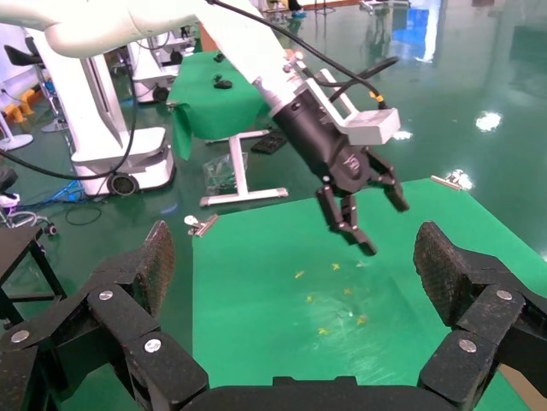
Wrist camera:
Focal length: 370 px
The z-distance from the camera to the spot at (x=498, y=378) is 465 millimetres.
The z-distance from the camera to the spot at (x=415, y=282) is 609 millimetres.
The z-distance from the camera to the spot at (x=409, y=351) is 505 millimetres.
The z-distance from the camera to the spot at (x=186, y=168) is 2561 millimetres.
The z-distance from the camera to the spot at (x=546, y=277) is 597 millimetres.
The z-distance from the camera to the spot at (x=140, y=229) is 2004 millimetres.
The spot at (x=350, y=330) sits 538 millimetres from the camera.
